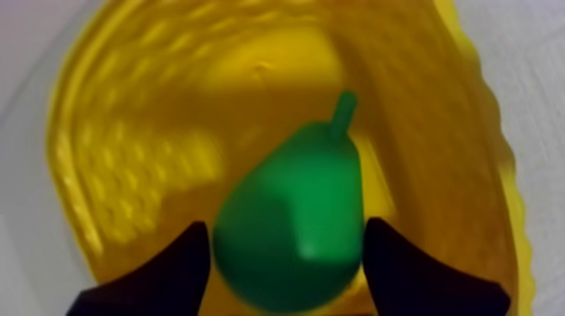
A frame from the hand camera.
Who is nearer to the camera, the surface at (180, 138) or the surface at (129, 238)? The surface at (129, 238) is closer to the camera.
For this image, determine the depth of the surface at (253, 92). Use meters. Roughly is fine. Looks like 0.23 m.
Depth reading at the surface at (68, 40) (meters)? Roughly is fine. Maybe 0.28 m.
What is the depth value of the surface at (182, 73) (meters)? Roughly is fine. I'd say 0.21 m.
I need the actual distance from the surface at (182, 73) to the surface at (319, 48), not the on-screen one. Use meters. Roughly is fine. Around 0.09 m, point to point.
